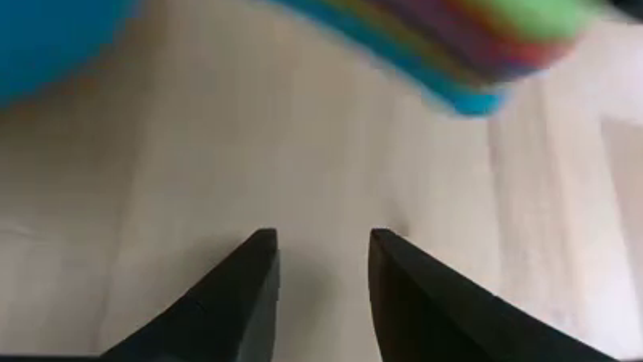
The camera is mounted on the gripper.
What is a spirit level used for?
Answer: It is used to check whether a surface is perfectly horizontal or vertical.
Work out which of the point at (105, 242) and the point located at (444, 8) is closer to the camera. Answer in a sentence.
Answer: For the point at (105, 242) versus the point located at (444, 8), closer to the camera is the point located at (444, 8).
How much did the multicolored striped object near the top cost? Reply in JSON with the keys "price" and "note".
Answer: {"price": null, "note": "The photo doesn't show what it cost, so I can't tell."}
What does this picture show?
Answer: Two dark gripper fingers point toward a pale wooden surface, with a blurry multicolored striped object at the top and a blue object in the upper left corner.
